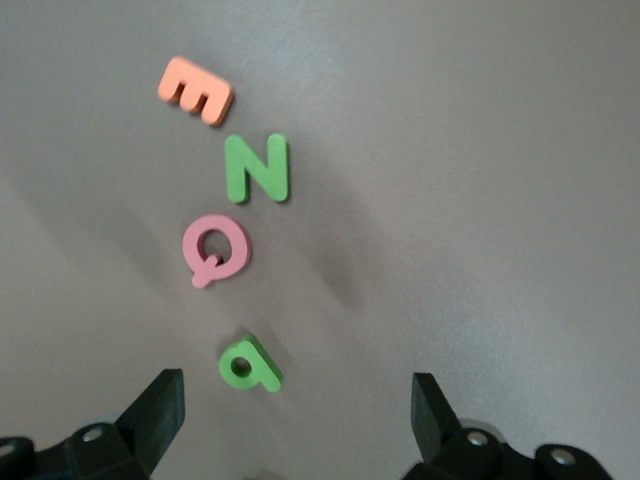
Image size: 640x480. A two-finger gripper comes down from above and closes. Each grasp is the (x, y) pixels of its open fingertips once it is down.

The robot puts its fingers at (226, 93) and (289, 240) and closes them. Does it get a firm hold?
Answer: No

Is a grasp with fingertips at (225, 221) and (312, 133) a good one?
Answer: No

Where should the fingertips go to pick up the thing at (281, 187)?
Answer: [[206, 170], [311, 169]]

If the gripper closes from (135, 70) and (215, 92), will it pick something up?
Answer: No

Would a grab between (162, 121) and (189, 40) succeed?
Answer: Yes

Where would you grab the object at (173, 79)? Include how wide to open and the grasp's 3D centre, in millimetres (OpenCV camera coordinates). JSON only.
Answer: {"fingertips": [[180, 133], [216, 50]], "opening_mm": 42, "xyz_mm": [-60, -73, 185]}

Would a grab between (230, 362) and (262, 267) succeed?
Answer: No

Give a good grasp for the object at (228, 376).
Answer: [[214, 389], [286, 345]]

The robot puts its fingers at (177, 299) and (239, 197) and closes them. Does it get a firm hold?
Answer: No

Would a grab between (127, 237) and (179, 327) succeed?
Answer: No

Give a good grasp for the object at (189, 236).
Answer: [[190, 199], [246, 290]]

